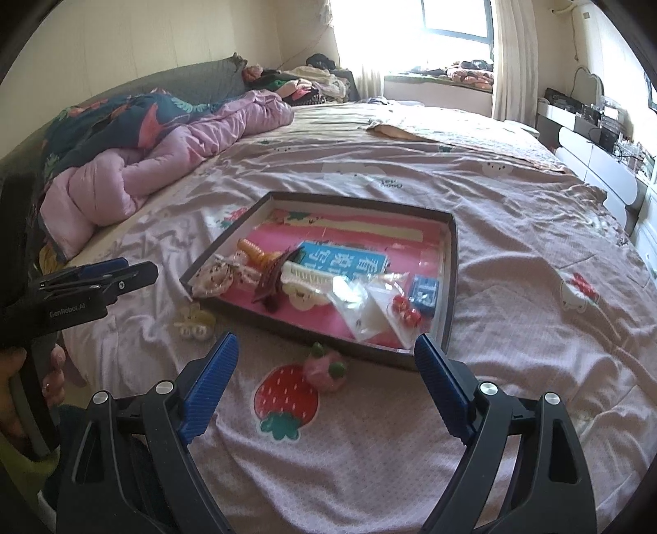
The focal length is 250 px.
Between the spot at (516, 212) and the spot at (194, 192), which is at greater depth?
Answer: the spot at (194, 192)
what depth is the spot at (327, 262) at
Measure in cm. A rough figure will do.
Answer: 32 centimeters
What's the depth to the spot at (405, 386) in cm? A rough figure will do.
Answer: 19 centimeters
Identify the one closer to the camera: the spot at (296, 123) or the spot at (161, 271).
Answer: the spot at (161, 271)
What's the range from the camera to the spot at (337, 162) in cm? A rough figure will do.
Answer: 55 centimeters
